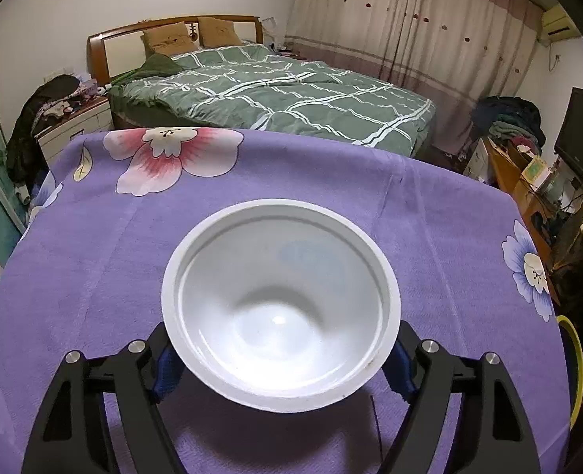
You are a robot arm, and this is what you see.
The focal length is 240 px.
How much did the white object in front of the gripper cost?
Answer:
The photo can't tell me that.
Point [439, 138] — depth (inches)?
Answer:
90.7
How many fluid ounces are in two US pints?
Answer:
32 fluid ounces.
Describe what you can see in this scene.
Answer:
A glossy white round object sits on a flat surface covered in purple cloth with printed flowers, with dark gripper fingers reaching in from the bottom. Behind it is a bed with a quilted cover and some cushions, next to a window with curtains. Clothes or fabric are piled up at the left and right sides of the room.
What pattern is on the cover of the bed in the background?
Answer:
Pale criss-crossing lines on green.
